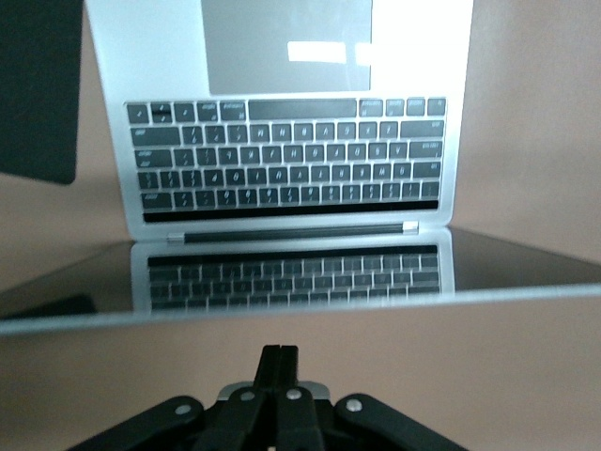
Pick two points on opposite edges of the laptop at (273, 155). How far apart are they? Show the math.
Physical size ≈ 30.2 cm
Edges: (115, 155), (456, 155)
Size in the image = 456 − 115 = 341 px
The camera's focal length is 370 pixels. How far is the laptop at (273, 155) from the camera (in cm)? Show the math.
Distance = focal length × physical size ÷ size in the image = 370 × 30.2 ÷ 341 = 32.8 cm
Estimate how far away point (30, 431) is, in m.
0.387
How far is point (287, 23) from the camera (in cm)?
28.9
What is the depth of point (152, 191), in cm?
32.0
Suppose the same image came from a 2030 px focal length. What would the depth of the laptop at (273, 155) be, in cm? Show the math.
Distance = focal length × physical size ÷ size in the image = 2030 × 30.2 ÷ 341 = 179.8 cm
